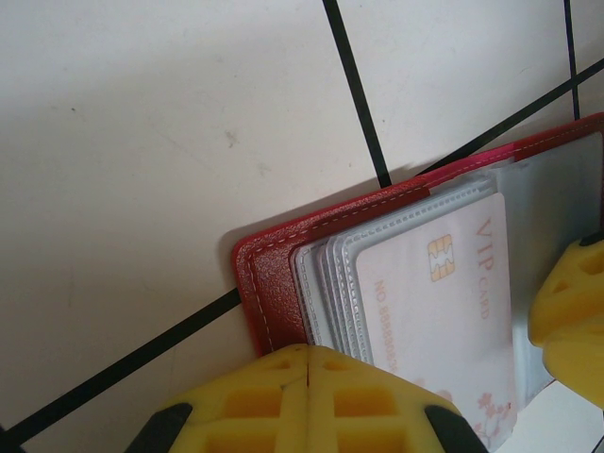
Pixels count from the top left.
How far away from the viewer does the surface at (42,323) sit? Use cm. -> Along the camera's viewing axis, the surface at (42,323) is 6.7 cm out.
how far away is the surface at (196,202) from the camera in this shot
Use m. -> The camera sees the surface at (196,202) at a depth of 0.078 m.
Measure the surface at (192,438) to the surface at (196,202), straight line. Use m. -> The straight-line distance between the surface at (192,438) and the surface at (196,202) is 0.043 m.
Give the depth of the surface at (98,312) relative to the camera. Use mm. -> The z-distance from the camera to the surface at (98,312) is 72 mm.
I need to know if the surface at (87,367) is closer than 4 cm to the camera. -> No.
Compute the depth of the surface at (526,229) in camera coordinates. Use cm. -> Relative to the camera, the surface at (526,229) sits at a depth of 12.8 cm.
